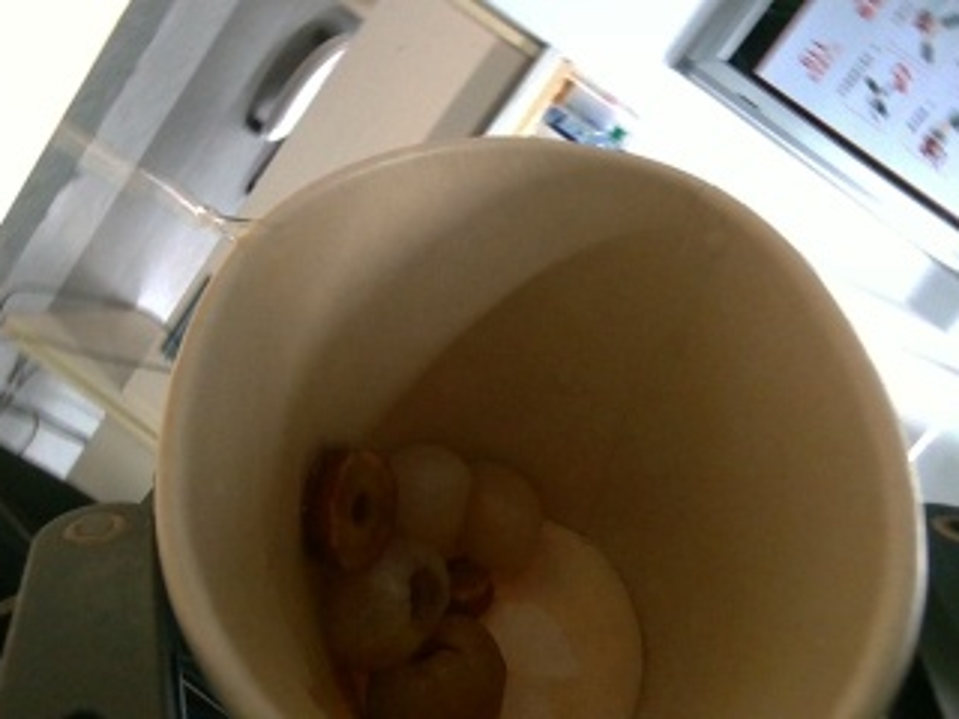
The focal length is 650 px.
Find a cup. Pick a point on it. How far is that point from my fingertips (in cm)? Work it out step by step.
Where the fingertips would meet: pixel (484, 397), depth: about 11.2 cm
Cup: pixel (636, 346), depth: about 11.4 cm
Ahead = object depth - fingertip depth = 11.4 - 11.2 = 0.2 cm
Right of the fingertips: about 2.7 cm
Down from the fingertips: about -0.9 cm
Straight-line distance = sqrt(ahead^2 + right^2 + down^2) = sqrt(0.2^2 + 2.7^2 + (-0.9)^2) = 2.9 cm
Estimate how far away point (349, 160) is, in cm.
139.6
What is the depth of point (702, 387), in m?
0.100
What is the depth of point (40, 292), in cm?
152.5
